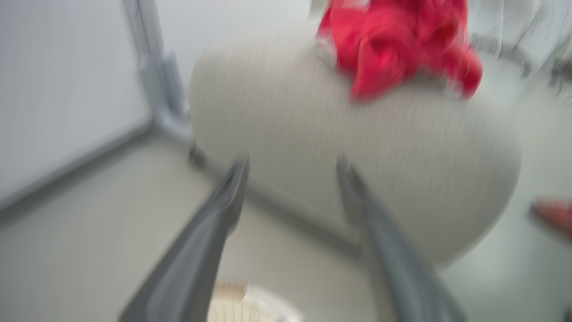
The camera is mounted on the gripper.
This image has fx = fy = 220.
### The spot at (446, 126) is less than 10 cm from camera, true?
no

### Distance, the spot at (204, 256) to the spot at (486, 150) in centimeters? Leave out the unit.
33.1

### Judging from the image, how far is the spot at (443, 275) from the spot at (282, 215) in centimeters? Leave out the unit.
37.1

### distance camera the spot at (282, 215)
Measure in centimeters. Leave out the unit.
51.9

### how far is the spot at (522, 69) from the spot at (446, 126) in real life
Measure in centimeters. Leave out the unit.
300.2

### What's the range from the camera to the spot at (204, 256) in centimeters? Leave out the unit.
6.2

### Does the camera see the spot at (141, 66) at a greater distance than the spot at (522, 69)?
no

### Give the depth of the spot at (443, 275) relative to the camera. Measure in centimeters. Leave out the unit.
45.4

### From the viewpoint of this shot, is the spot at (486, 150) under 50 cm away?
yes

